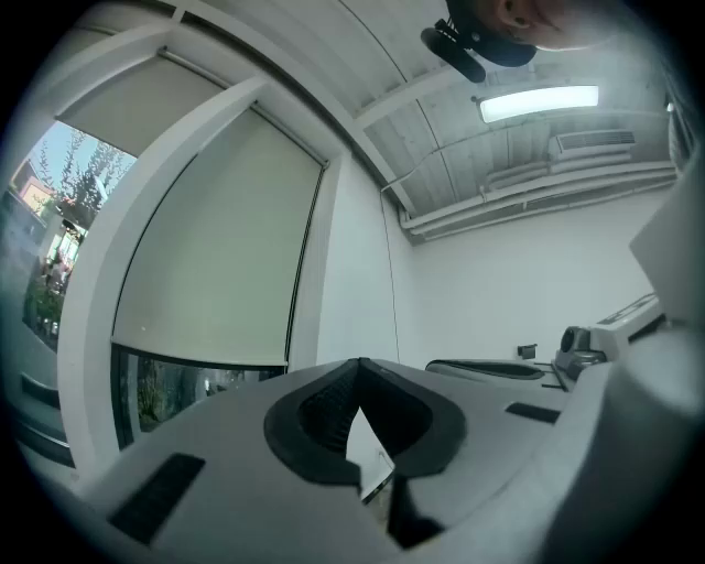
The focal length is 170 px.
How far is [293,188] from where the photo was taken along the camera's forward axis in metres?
0.926

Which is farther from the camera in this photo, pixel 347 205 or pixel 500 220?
pixel 500 220

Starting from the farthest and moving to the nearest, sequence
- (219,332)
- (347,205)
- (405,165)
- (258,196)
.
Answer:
(405,165)
(347,205)
(258,196)
(219,332)

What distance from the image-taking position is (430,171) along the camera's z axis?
1415 mm

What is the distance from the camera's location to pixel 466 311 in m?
1.462

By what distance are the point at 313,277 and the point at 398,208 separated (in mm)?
1443

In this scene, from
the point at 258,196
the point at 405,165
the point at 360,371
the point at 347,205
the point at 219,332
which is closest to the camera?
the point at 360,371

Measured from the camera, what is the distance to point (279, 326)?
2.366 ft

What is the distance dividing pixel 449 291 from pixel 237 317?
1.807m

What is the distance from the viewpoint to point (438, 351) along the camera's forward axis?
147.7 centimetres

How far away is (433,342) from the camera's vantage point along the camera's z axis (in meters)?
1.539

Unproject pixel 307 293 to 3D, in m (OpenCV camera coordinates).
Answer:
(-0.230, 0.069, 0.817)

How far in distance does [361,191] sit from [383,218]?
31.8 cm

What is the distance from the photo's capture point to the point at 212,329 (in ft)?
1.637

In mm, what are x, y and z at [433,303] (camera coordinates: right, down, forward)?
(850, 251, 1661)

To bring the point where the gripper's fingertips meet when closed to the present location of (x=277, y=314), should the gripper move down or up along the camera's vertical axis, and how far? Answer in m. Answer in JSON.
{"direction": "down", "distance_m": 0.108}

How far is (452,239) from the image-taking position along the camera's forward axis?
1.749 m

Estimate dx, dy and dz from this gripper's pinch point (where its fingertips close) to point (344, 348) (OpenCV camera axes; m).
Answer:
(-0.051, 0.267, 0.628)

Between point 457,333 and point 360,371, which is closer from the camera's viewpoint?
point 360,371

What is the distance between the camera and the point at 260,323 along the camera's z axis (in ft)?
2.154

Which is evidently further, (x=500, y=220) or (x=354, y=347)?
(x=500, y=220)

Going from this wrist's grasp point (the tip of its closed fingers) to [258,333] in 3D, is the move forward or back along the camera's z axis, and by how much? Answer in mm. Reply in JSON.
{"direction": "forward", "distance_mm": 528}

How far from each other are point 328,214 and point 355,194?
0.340 meters

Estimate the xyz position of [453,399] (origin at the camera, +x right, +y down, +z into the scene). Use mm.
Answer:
(41, 49, 53)

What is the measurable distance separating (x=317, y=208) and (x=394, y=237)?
78.5cm

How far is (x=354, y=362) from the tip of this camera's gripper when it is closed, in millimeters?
14

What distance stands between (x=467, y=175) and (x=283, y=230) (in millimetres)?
1846
